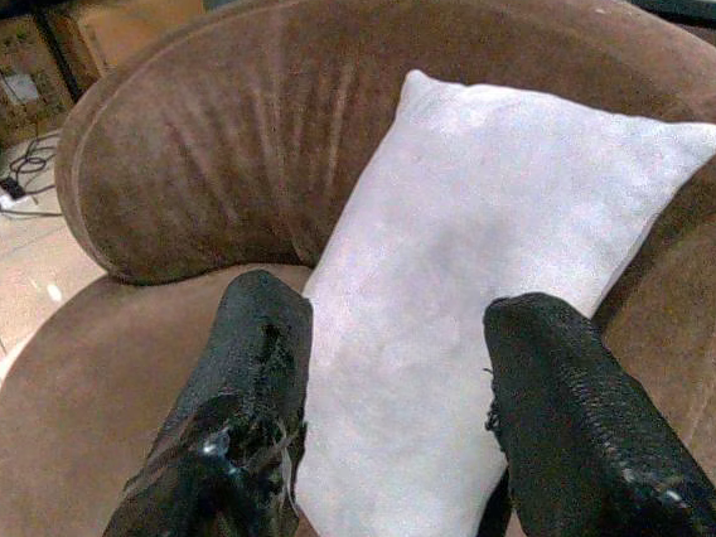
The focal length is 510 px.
- Am I right that the spot at pixel <241, 10> is closer to the camera than the spot at pixel <88, 519>, or not?
- no
- Tell me how far into the scene the spot at pixel <401, 6> sits, measured from the camera. I need it in cm.
- roughly 56.4cm
- Tell me how far into the scene the spot at pixel <309, 34> sits, measured from the camera. I need it in cm.
- roughly 62.0cm
- Tell me the distance from the camera to the spot at pixel <570, 58>. I need it in cm.
- roughly 45.2cm
- depth from camera for the spot at pixel <192, 68>
I need it in cm.
- roughly 65.0cm
- The spot at pixel <144, 98> is how far from the camera? I need it in cm.
- roughly 64.8cm
- If you measured straight from the spot at pixel <192, 68> to the spot at pixel <144, 98> with a ruler, what would you get? I need it in cm.
- roughly 7.2cm
